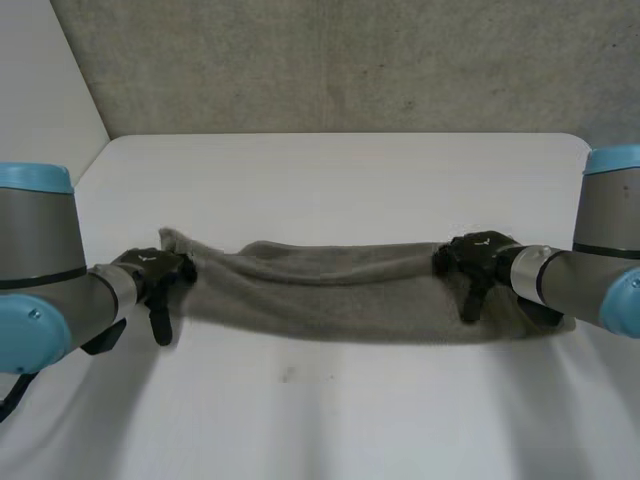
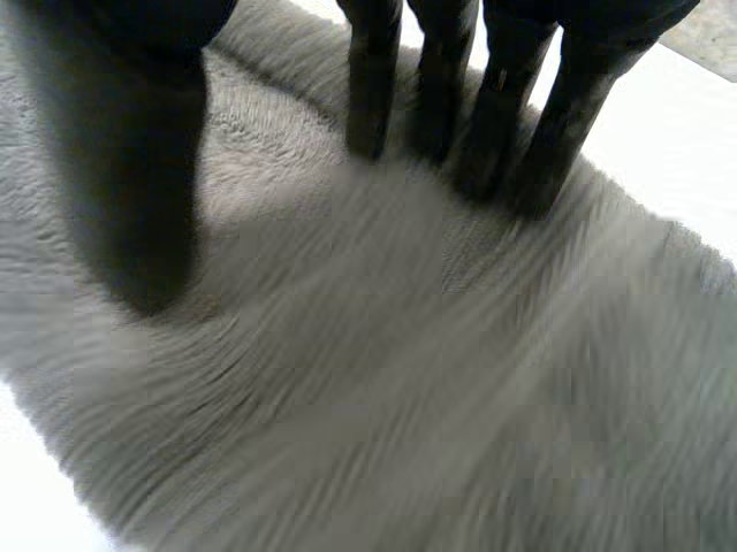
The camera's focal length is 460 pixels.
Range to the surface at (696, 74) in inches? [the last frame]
17.6 in
